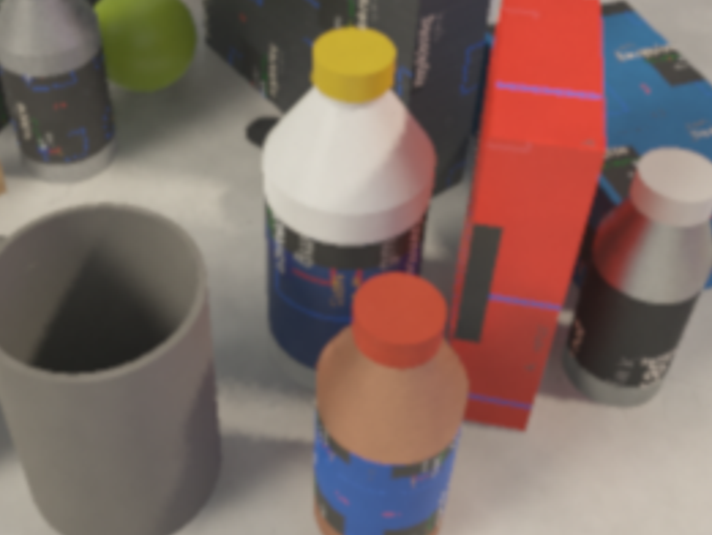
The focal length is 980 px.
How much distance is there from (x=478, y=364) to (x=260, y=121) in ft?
0.755

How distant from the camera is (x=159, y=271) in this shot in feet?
1.284

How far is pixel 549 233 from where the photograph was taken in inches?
14.23

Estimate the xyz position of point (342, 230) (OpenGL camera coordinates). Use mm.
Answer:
(-5, 14, -379)

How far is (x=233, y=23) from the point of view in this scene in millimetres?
591

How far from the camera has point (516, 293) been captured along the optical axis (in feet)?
1.270

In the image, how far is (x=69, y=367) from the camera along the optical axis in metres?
0.428

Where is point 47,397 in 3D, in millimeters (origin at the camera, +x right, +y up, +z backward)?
(-103, -44, -323)

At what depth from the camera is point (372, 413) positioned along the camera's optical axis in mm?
337

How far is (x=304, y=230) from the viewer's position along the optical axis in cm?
38.5

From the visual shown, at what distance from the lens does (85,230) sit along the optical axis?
1.239 ft

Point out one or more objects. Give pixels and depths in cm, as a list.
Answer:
- bottle (339, 197): 37.1 cm

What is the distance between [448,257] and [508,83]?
0.178m
